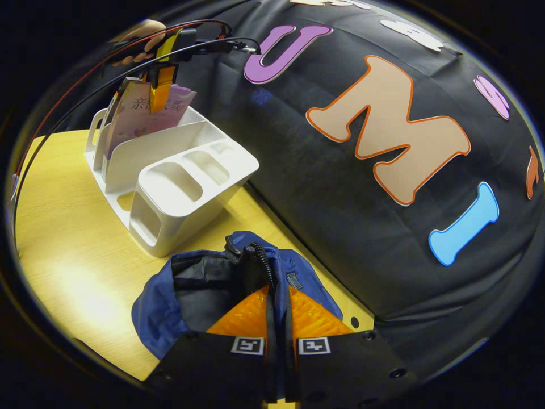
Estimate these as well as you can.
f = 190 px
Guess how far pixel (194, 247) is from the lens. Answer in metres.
About 0.348 m
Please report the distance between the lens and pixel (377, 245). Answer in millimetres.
About 452 mm
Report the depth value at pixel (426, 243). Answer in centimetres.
About 36.4 cm
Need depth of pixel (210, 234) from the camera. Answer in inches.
About 16.1 in
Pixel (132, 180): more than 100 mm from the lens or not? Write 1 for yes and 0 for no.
1
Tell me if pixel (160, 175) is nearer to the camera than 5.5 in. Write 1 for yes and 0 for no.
0
